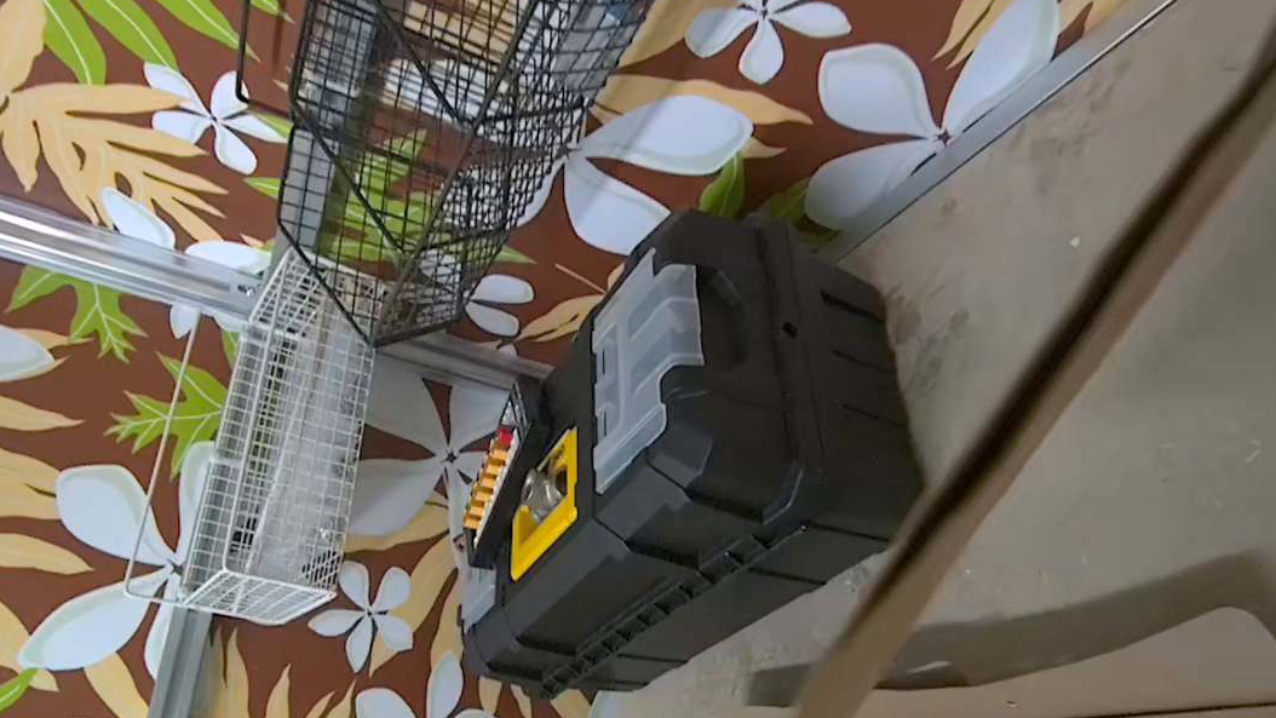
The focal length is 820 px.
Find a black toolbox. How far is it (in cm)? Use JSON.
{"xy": [701, 469], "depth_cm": 43.9}
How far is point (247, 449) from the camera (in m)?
0.752
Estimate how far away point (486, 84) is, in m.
0.559
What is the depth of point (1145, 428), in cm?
39.6
